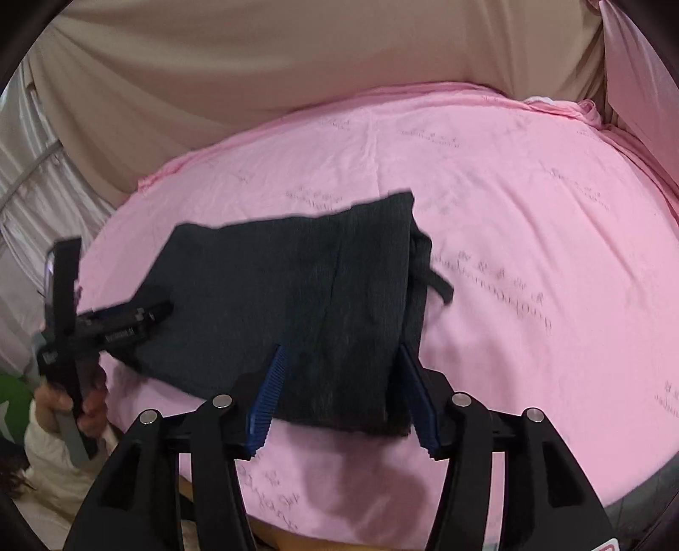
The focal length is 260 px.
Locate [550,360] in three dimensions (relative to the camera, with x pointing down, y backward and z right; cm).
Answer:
(5.3, -13.4, 14.5)

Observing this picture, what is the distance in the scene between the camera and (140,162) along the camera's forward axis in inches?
25.29

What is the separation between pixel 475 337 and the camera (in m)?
0.16

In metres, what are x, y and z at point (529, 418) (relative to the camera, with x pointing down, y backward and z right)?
(0.043, -0.059, 0.060)

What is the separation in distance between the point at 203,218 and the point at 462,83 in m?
0.60

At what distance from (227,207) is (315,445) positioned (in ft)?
1.21

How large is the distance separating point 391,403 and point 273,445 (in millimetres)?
91

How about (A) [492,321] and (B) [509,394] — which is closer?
(B) [509,394]

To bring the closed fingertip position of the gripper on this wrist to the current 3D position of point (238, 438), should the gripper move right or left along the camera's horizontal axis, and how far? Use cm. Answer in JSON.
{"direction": "left", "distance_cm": 3.0}

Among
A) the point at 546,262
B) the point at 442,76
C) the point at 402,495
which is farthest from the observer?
the point at 442,76

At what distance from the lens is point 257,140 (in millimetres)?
565

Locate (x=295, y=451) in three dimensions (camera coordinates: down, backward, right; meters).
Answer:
(0.110, -0.145, -0.030)

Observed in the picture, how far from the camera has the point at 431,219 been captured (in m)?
0.24

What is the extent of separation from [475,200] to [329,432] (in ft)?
0.83

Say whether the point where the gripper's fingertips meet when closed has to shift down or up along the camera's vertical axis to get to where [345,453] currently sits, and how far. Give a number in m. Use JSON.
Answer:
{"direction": "down", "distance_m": 0.068}

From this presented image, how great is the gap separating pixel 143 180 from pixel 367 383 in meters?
1.06

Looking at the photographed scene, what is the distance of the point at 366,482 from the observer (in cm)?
12.3

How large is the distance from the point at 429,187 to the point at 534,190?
0.13 metres

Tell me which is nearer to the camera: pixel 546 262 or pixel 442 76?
pixel 546 262

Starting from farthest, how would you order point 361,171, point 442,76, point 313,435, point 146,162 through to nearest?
point 146,162, point 442,76, point 361,171, point 313,435

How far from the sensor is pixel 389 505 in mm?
110

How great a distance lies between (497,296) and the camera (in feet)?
0.58

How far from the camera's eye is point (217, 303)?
22.4 cm

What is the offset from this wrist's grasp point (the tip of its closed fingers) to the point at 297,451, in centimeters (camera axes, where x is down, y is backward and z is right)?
(7.3, -1.6, -3.0)

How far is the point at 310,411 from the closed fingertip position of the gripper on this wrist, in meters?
0.04

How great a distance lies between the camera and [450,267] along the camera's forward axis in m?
0.20

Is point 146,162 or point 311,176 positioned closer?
point 311,176
